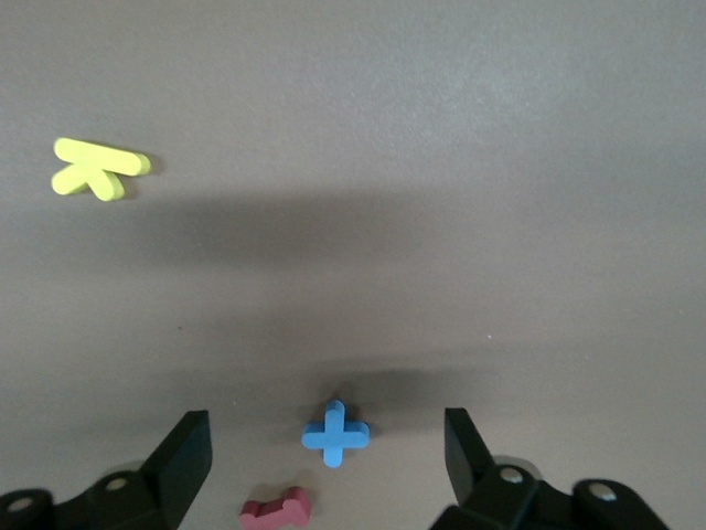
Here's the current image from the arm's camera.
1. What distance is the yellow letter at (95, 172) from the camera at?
~164 millimeters
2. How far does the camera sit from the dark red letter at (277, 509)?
~200 millimeters
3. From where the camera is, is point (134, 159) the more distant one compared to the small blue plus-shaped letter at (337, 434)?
nope
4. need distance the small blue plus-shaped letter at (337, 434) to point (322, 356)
~36 millimeters
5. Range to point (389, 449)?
~198 millimeters
